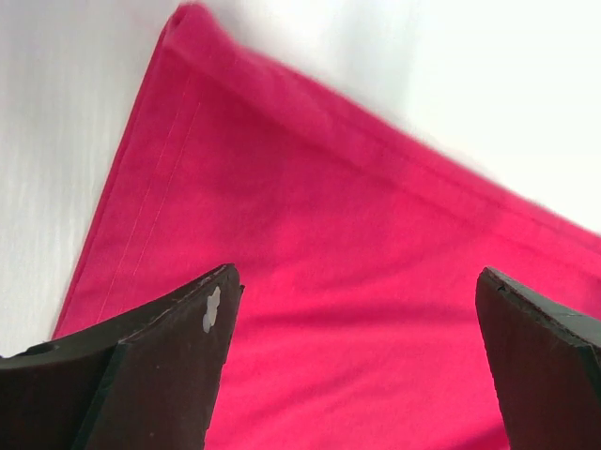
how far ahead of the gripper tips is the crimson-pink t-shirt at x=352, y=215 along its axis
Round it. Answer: Roughly 0.06 m
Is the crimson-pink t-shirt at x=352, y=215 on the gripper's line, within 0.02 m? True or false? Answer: False
